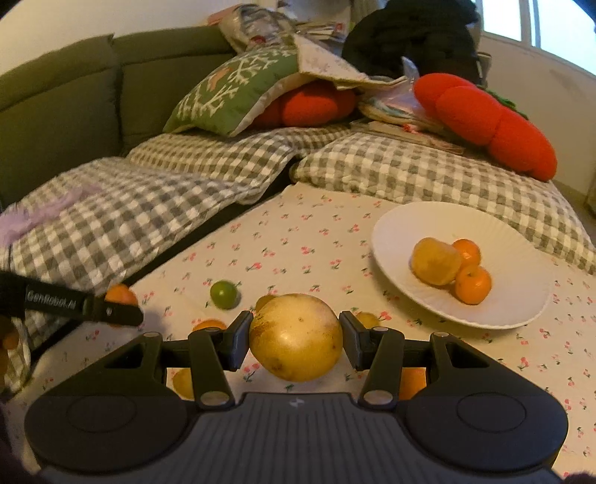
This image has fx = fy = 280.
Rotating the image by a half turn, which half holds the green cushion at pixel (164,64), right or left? Right
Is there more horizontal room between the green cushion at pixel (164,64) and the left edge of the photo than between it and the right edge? No
